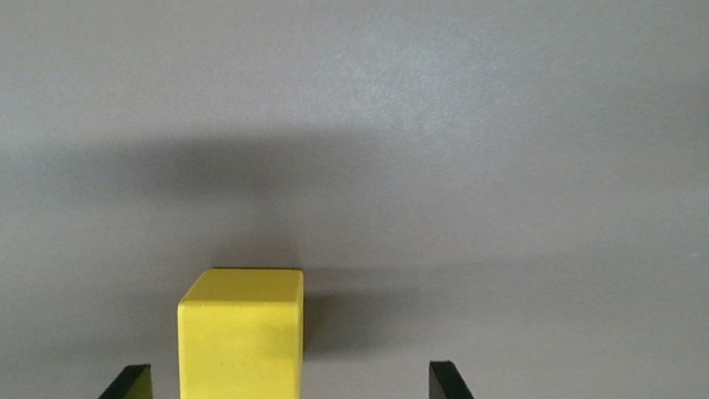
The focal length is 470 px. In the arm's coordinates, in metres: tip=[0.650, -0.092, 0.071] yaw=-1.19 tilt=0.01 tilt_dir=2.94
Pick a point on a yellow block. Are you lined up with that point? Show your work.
Yellow block: at (239, 314)
Going straight down, the gripper lands at: (295, 336)
Gap right in the picture ≈ -0.023 m
Gap up in the picture ≈ 0.009 m
Picture right, in the arm's axes = (cos(yaw), sin(yaw)) = (cos(-1.19), sin(-1.19)) = (0.372, -0.928)
Picture up, in the arm's axes = (-sin(yaw), cos(yaw)) = (0.928, 0.372)
Move = gap right × picture right + gap up × picture up = -0.023 × (0.372, -0.928) + 0.009 × (0.928, 0.372) = (0.000, 0.025) m
Target = tip + move = (0.650, -0.092) + (0.000, 0.025) = (0.650, -0.067) m
Distance to move = √(0.000² + 0.025²) = 0.025 m
Lined up (within 0.02 m)? 0.025 ≥ 0.02, so no
